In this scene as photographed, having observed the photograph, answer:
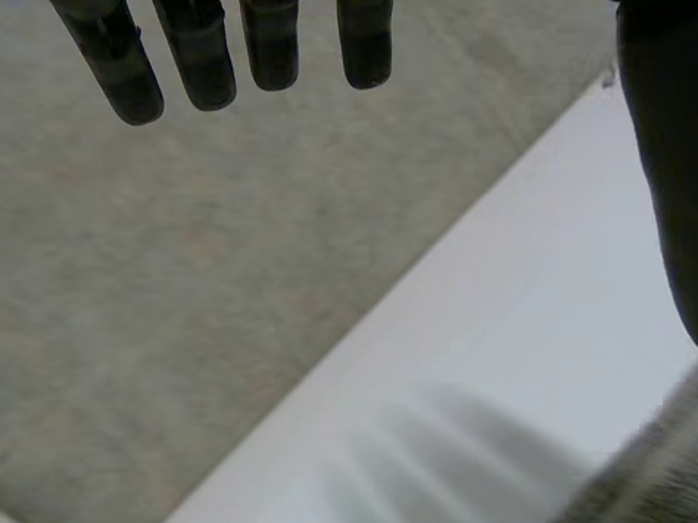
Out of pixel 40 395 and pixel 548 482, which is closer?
pixel 548 482

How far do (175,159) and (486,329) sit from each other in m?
0.302

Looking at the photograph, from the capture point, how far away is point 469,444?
0.279 metres

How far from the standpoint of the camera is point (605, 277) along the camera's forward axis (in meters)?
0.305

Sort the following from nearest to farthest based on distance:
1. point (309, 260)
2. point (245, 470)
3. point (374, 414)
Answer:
point (374, 414), point (245, 470), point (309, 260)

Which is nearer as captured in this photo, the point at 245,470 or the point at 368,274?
the point at 245,470

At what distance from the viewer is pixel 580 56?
0.608m

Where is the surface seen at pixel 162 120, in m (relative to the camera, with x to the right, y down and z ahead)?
(-0.156, -0.119, 0.496)

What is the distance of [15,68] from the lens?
0.465 m

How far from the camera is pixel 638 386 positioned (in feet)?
0.748

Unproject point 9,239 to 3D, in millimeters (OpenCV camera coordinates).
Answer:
(-268, -17, 469)

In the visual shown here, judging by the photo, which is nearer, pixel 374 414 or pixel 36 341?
pixel 374 414

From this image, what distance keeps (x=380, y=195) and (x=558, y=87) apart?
23.3cm

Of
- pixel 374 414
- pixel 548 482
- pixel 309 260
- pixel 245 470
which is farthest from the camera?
pixel 309 260

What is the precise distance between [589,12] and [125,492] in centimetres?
65.9

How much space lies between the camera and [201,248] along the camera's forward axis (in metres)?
0.510

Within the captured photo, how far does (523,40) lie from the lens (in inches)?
23.16

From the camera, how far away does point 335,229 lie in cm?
54.2

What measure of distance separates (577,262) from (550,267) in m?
0.022

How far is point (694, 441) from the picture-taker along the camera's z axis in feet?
0.607

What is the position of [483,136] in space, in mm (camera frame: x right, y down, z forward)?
(137, -127, 581)

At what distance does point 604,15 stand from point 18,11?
56.2 cm

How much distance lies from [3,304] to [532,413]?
416mm
